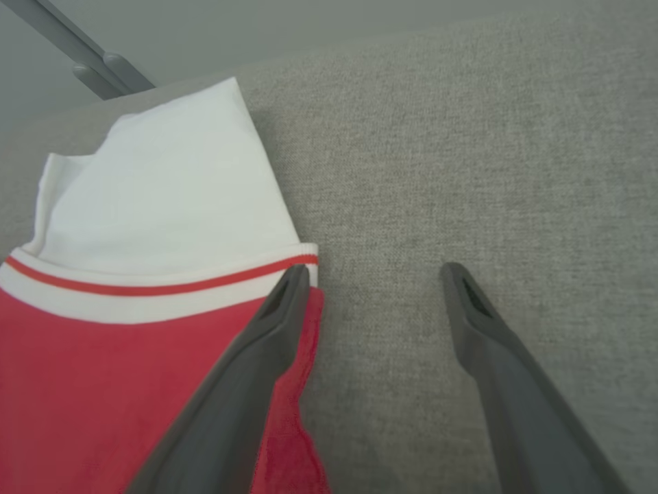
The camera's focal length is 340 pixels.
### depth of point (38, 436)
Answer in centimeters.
11.6 centimeters

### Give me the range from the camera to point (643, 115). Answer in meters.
0.094 meters

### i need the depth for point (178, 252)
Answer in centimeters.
13.0 centimeters

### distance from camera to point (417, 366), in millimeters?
89 millimeters

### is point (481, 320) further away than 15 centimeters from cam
no

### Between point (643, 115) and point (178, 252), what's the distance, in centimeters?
16.4 centimeters

